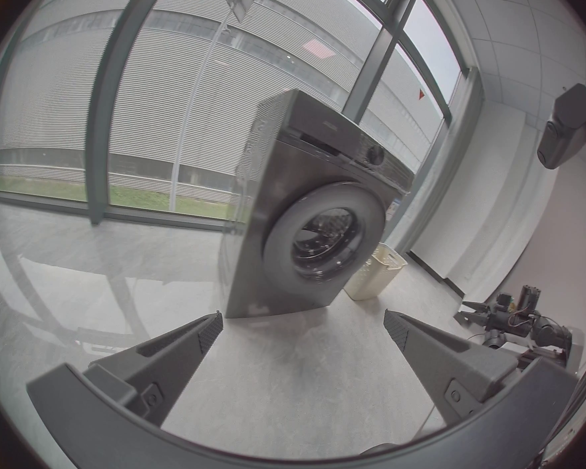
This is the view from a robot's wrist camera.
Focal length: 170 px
Input: Please report the distance between the lens and point <145, 165>. (Unit: metres) Roughly is fine. Tell me briefly.
Output: The estimated depth of point <145, 165> from the camera is 0.79 meters.
Input: Between point <419, 241> and point <271, 85>, which is nearer the lens? Tell me briefly.
Output: Comparing point <271, 85> with point <419, 241>, the nearer to the camera is point <271, 85>.
Input: between point <330, 220> and point <285, 176> which is further from camera
Tell me briefly.
Output: Of the pair point <330, 220> and point <285, 176>, the one farther out is point <330, 220>.
Input: Between point <373, 335> and point <285, 176>, what's the distance, in metres? Roughly is fine. Tell me briefly.
Output: The distance separating point <373, 335> and point <285, 176> is roughly 1.02 meters.
Input: How far is point <145, 165> from point <419, 241>, in metres? Roughly is fine. Tell me briefly.
Output: The estimated distance from point <419, 241> to point <145, 165> is 3.33 meters.
Input: Find the depth of point <373, 335>. (Unit: metres) Roughly is fine. Tell me briefly.
Output: Point <373, 335> sits 0.88 meters from the camera.
